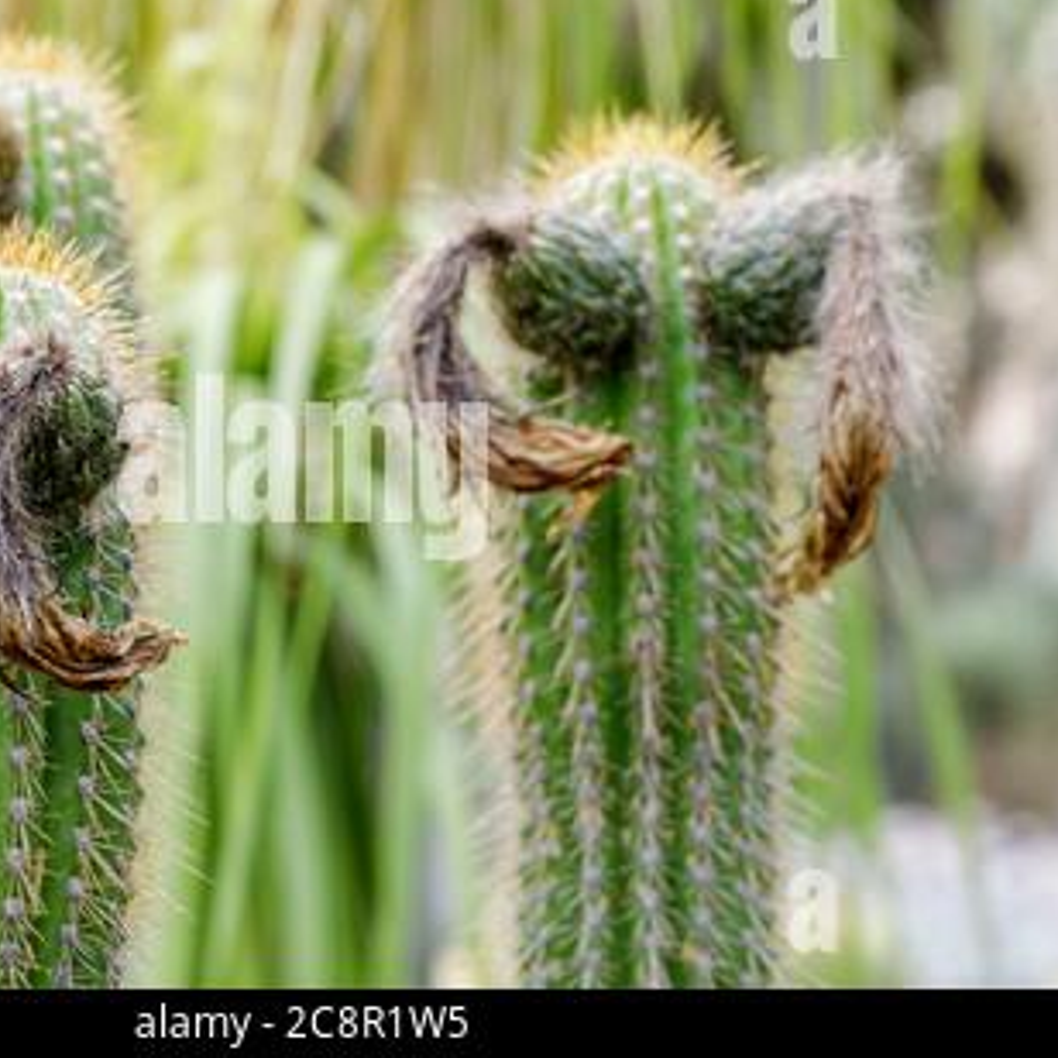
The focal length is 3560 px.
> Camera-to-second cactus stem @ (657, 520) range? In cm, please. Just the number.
87
